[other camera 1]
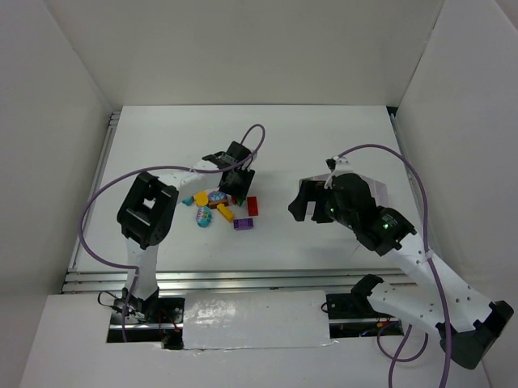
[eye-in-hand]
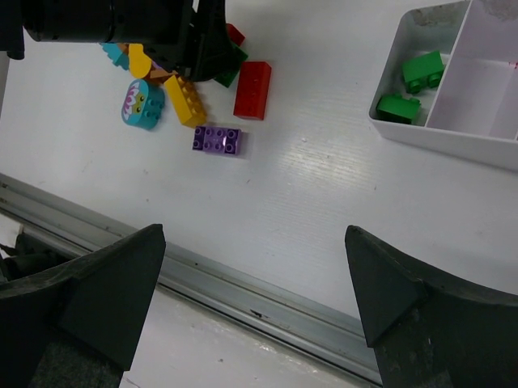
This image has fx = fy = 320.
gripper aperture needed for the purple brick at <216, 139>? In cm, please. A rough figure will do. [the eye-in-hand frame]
It measures about 3 cm.

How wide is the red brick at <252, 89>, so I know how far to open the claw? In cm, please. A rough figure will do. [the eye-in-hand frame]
About 4 cm, judging by the image.

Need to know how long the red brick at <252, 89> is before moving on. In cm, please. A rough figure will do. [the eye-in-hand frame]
7 cm end to end.

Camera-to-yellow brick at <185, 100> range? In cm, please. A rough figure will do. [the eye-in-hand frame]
It's roughly 39 cm from the lens.

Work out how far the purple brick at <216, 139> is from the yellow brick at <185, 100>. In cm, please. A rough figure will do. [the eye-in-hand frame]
About 6 cm apart.

